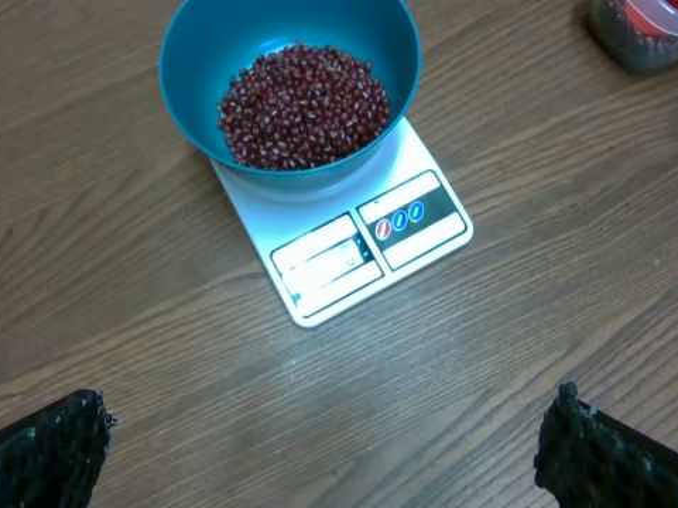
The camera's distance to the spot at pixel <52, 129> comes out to 400 mm.
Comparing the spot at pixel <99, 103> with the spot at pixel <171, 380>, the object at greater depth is the spot at pixel <99, 103>.
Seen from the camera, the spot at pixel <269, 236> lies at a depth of 343 mm.
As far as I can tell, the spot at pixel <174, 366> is 339 mm from the camera.
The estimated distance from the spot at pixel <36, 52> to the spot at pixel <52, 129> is 88 mm.
